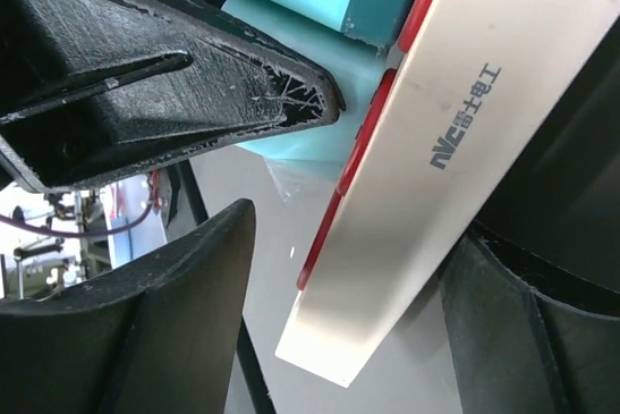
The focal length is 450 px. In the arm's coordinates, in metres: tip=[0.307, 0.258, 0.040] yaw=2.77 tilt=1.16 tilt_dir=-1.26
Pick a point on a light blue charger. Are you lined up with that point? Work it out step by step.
Light blue charger: pixel (356, 65)
Where the gripper would land if it went straight down: (409, 199)
Gap right in the image ≈ 0.036 m, after correcting for the viewing angle (in raw pixels, the point is left of the landing spot)
Gap up in the image ≈ 0.043 m
Image right, in the arm's axes = (cos(yaw), sin(yaw)) = (cos(2.77), sin(2.77)) = (-0.932, 0.363)
Image up, in the arm's axes = (-sin(yaw), cos(yaw)) = (-0.363, -0.932)
Move = gap right × image right + gap up × image up = 0.036 × (-0.932, 0.363) + 0.043 × (-0.363, -0.932) = (-0.049, -0.027) m
Goal = tip + move = (0.307, 0.258) + (-0.049, -0.027) = (0.258, 0.231) m
Distance to move = √((-0.049)² + (-0.027)²) = 0.056 m
Lined up (within 0.02 m)? 0.056 ≥ 0.02, so no
